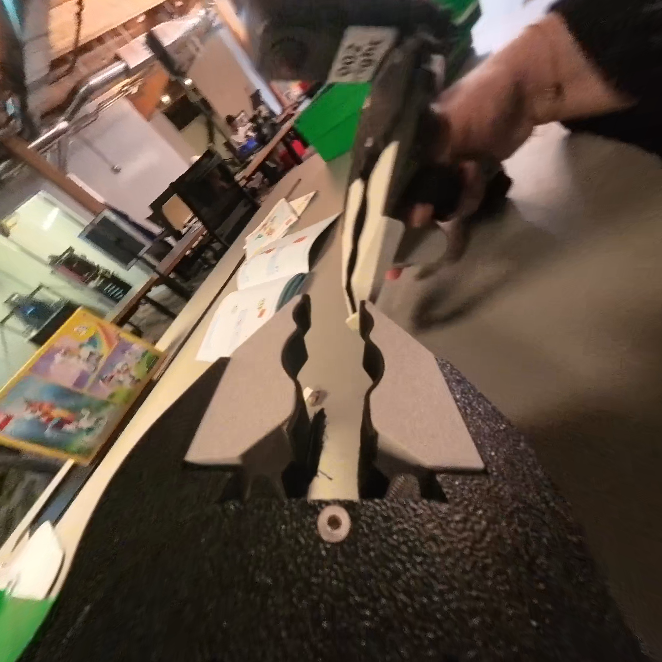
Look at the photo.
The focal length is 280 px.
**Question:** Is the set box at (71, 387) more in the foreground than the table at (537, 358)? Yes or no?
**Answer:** no

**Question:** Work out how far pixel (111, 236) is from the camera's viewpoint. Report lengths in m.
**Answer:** 1.78 m

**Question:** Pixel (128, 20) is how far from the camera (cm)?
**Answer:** 475 cm

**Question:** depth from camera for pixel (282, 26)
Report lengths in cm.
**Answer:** 14 cm

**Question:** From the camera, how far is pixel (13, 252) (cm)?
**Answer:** 447 cm

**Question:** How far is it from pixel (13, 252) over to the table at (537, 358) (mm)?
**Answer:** 6894 mm

